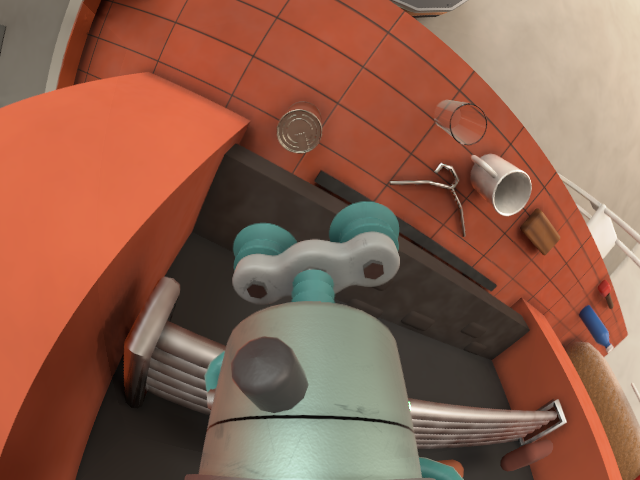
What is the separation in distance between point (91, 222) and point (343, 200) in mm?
443

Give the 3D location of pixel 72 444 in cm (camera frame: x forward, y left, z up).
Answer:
(11.1, 17.9, -14.8)

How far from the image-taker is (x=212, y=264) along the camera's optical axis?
416 millimetres

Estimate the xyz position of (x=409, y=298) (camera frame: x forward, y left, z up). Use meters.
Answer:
(0.528, -0.174, -0.114)

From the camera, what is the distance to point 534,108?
115.7 centimetres

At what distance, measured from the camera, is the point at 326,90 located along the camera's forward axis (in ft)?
1.376

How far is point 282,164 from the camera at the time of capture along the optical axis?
492mm

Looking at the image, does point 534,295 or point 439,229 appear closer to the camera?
point 439,229

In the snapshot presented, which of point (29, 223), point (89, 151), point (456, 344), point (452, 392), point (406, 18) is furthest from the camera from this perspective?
point (456, 344)

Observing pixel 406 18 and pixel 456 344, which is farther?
pixel 456 344

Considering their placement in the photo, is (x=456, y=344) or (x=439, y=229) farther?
(x=456, y=344)

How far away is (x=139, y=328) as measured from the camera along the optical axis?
0.152m

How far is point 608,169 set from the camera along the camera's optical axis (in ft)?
4.273

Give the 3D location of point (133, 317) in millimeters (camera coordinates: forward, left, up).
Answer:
(238, 188, -78)

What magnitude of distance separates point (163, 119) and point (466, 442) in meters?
0.669

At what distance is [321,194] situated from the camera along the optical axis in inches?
17.74

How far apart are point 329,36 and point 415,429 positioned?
56.9cm

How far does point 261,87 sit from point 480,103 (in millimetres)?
387

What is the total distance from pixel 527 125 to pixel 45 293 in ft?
6.063

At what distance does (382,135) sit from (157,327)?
44.0cm

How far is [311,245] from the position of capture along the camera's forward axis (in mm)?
109

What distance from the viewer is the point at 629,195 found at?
4.595 feet

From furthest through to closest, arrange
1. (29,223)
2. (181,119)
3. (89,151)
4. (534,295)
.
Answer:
(534,295), (181,119), (89,151), (29,223)
